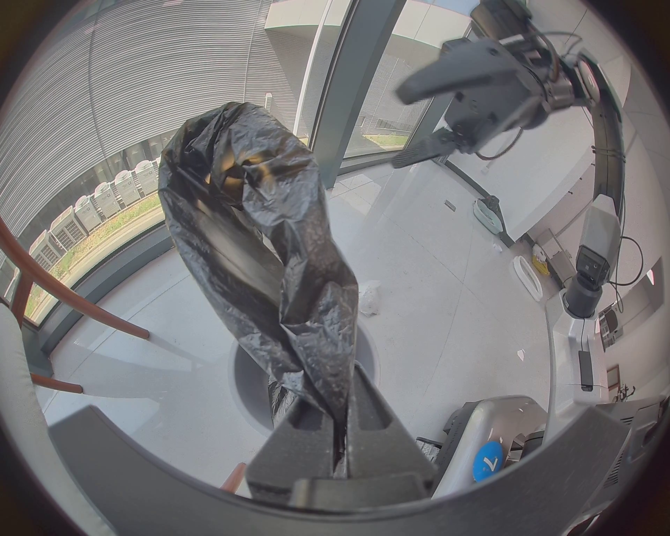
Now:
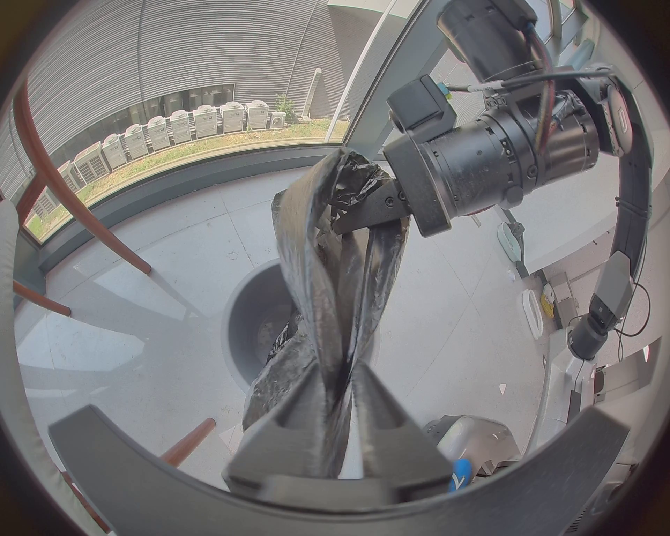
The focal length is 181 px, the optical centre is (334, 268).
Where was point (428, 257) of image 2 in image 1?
[411, 255]
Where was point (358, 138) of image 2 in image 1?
[320, 154]
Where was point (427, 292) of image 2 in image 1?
[419, 289]
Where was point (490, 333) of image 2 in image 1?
[491, 310]
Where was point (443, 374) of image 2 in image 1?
[454, 363]
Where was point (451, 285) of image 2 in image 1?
[440, 276]
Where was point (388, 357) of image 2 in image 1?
[396, 362]
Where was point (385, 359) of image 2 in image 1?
[393, 365]
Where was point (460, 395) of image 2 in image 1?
[477, 378]
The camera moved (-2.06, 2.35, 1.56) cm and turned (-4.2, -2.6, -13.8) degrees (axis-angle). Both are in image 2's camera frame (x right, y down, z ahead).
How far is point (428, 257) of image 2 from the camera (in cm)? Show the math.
Match in image 1: (411, 255)
Lens distortion: small
Without the rotation = (411, 255) rotated by (4.2, 2.6, 13.8) degrees = (424, 262)
Parallax in y = 262 − 257 = 5 px, too small to triangulate
Depth ≈ 78.5 cm
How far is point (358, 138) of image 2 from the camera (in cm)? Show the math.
Match in image 1: (320, 154)
Lens distortion: too large to triangulate
Depth ≈ 75.6 cm
